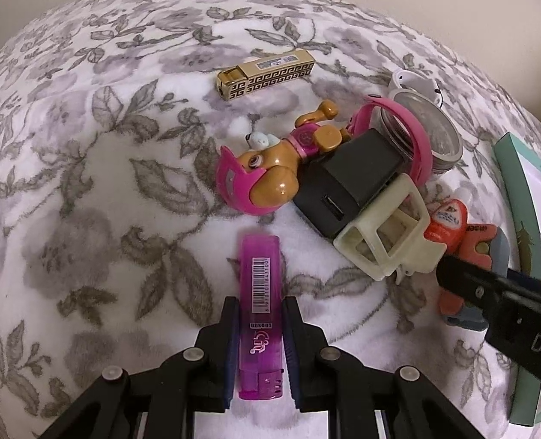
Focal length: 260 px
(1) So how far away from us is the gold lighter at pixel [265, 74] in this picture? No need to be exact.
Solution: The gold lighter at pixel [265, 74] sits about 0.17 m away.
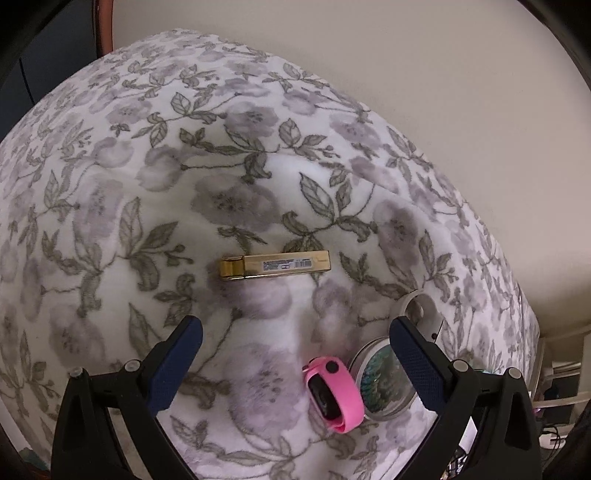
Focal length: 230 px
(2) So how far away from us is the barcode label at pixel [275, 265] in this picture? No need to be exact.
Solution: The barcode label at pixel [275, 265] sits about 0.16 m away.
